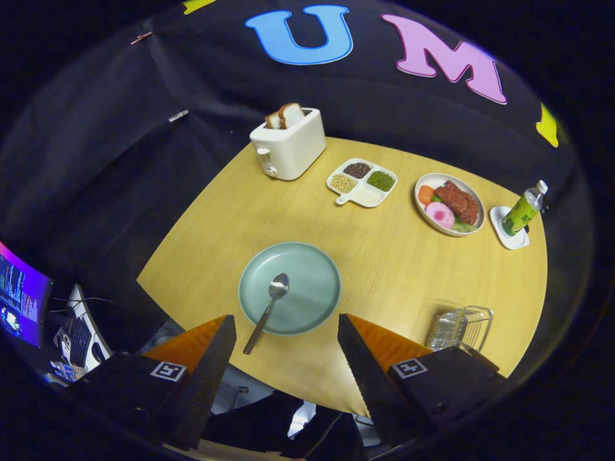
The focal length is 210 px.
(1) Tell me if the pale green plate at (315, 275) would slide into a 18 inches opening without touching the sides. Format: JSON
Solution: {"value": true}
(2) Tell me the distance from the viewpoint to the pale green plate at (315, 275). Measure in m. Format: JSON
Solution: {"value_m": 0.410}
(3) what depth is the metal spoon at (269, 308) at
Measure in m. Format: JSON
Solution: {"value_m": 0.382}
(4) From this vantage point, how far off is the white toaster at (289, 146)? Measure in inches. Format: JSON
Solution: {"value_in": 18.7}
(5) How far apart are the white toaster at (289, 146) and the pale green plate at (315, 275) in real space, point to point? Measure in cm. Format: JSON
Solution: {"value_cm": 35.8}
